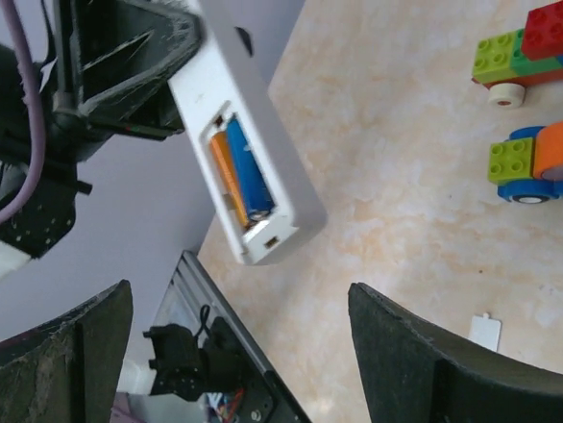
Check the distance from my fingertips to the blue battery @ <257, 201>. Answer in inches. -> Estimated at 1.3 inches.
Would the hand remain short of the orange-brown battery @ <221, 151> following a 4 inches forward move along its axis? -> No.
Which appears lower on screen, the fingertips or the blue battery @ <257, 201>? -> The fingertips are lower in the photo.
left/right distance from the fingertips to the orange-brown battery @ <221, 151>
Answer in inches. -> It's 0.3 inches to the left.
